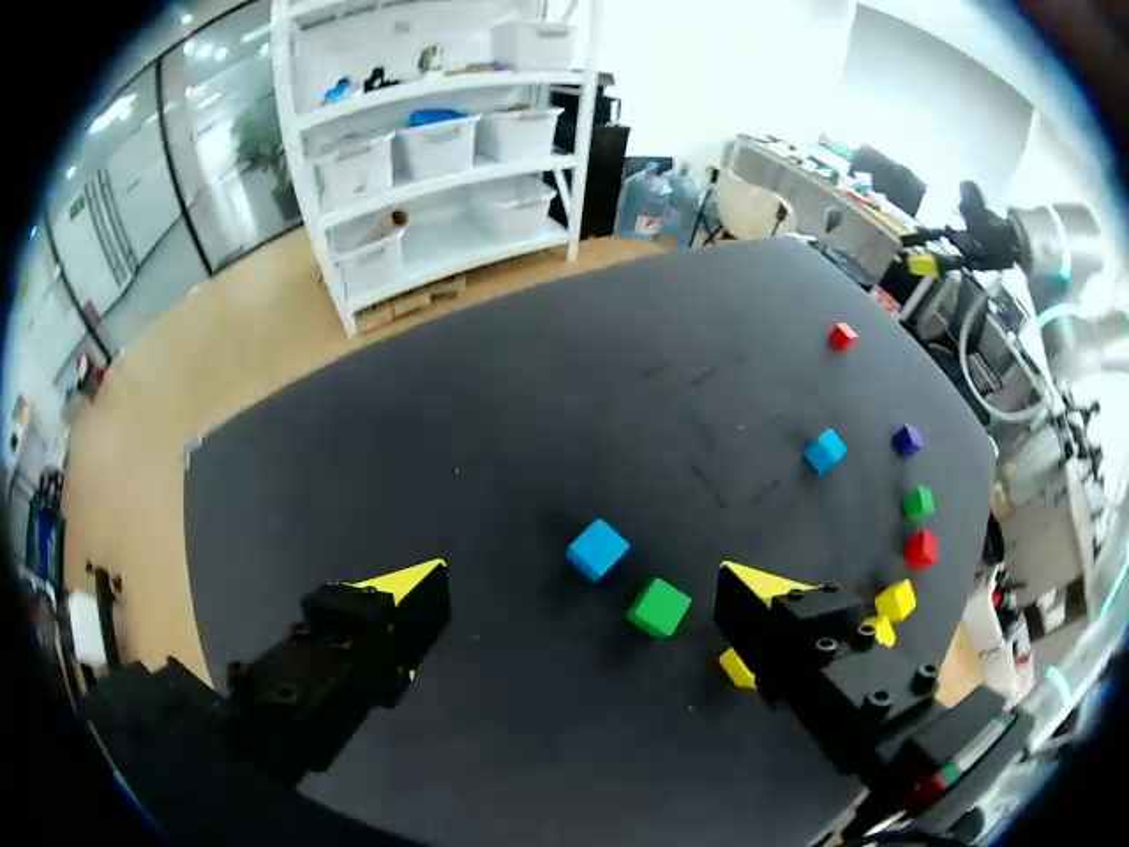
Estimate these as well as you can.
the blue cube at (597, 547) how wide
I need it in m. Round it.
0.04
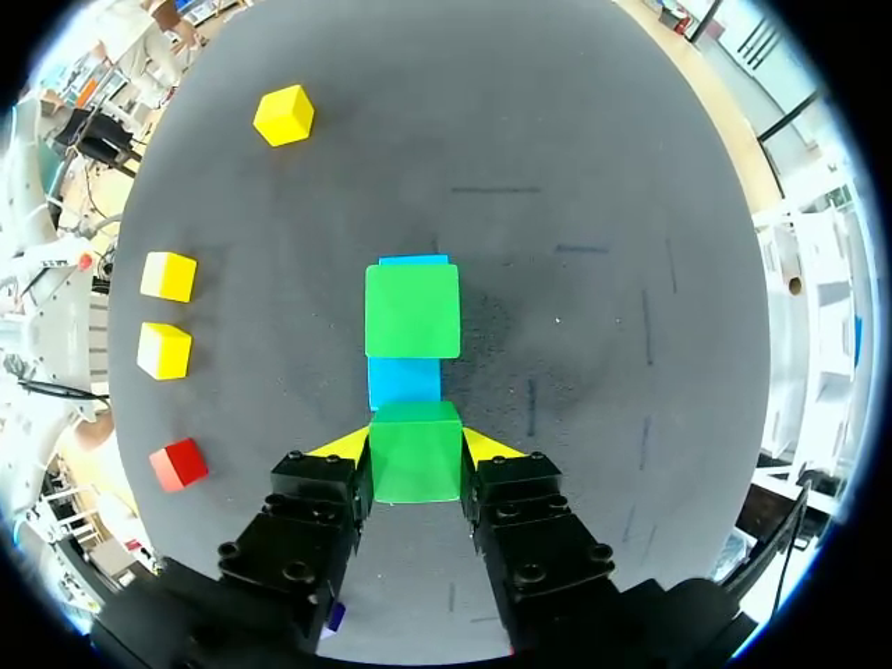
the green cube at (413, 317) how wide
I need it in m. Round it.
0.03
